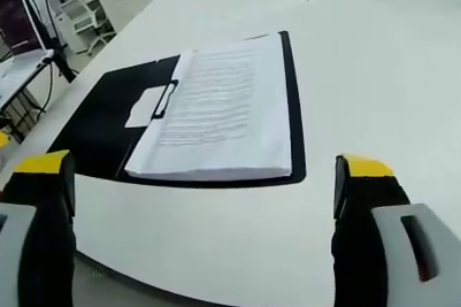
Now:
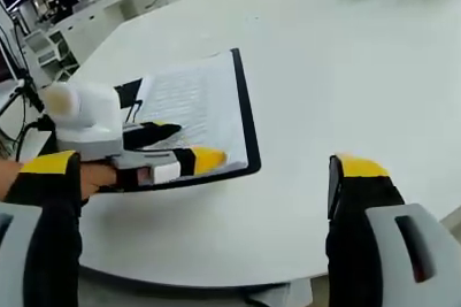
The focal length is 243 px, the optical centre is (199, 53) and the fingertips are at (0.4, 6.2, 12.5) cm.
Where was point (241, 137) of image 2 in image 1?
[287, 136]
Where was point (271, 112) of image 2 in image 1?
[321, 109]
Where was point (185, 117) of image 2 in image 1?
[224, 105]
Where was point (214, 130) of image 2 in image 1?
[256, 124]
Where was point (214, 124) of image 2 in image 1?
[256, 117]
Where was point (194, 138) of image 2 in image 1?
[233, 132]
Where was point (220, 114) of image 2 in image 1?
[263, 105]
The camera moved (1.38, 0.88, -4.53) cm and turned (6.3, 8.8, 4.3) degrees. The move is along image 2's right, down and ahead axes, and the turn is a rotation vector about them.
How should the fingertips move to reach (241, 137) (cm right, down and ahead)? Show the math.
In image 1: (287, 136)
Lens distortion: too large to triangulate
Depth by eye ~ 29.8 cm
Right of the camera ~ 5.5 cm
Down from the camera ~ 10.9 cm
Offset = (right, down, depth) - fingertips = (5.5, 10.9, 29.8) - (0.4, 6.2, 12.5) = (5.1, 4.7, 17.3) cm
If I closed now, would that point be between the fingertips? no
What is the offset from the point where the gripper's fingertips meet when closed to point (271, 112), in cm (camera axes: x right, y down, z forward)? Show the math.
In image 1: (321, 109)
Lens distortion: too large to triangulate
Depth by eye ~ 33.1 cm
Right of the camera ~ 10.4 cm
Down from the camera ~ 8.5 cm
Offset = (right, down, depth) - fingertips = (10.4, 8.5, 33.1) - (0.4, 6.2, 12.5) = (10.0, 2.3, 20.6) cm
If I closed now, would that point be between the fingertips? no
